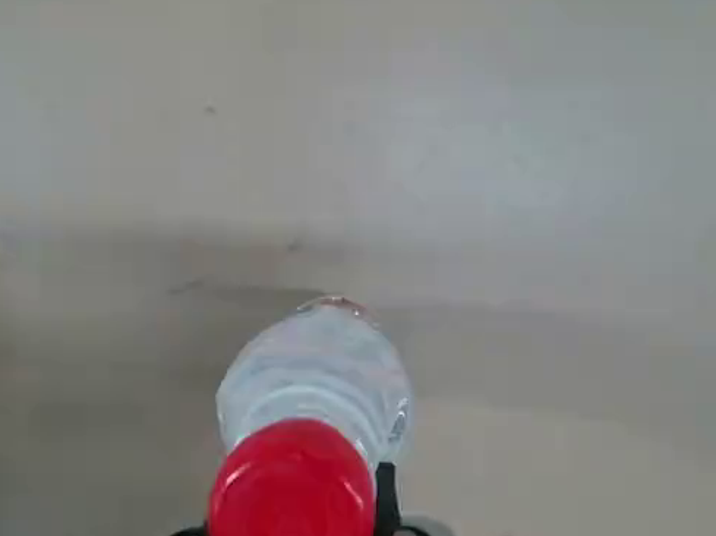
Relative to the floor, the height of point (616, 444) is zero millimetres.
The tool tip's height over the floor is two hundred twenty-one millimetres.
